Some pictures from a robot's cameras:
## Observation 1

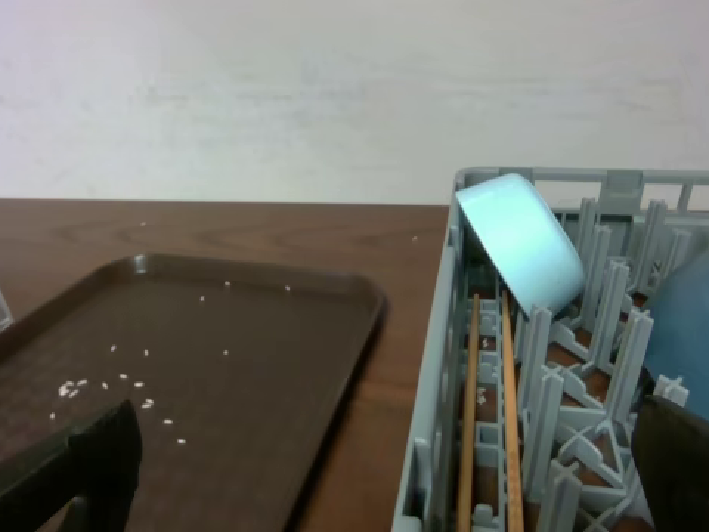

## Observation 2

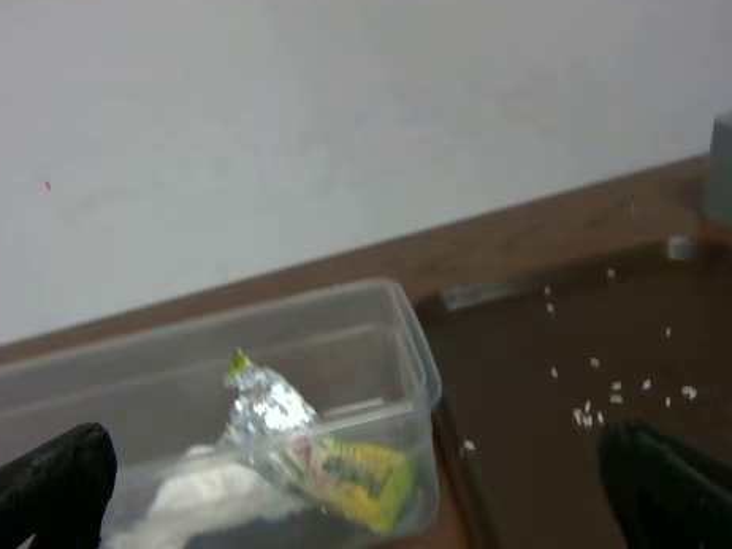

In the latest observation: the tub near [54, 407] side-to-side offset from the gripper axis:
left: 8 inches
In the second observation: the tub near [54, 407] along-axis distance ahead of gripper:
8 inches
